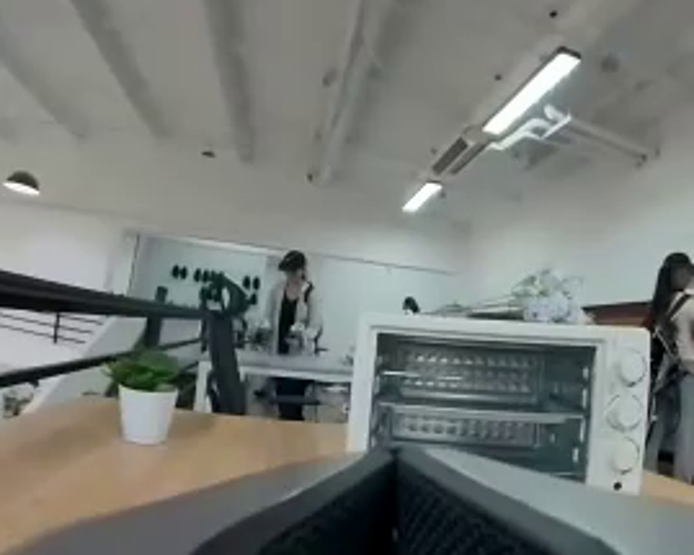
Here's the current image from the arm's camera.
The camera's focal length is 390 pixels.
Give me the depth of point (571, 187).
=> About 418.6 centimetres.
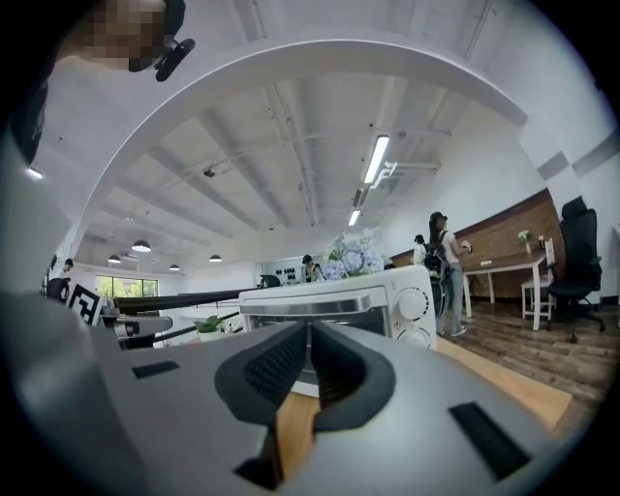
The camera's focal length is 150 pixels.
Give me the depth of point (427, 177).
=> About 277.2 centimetres.
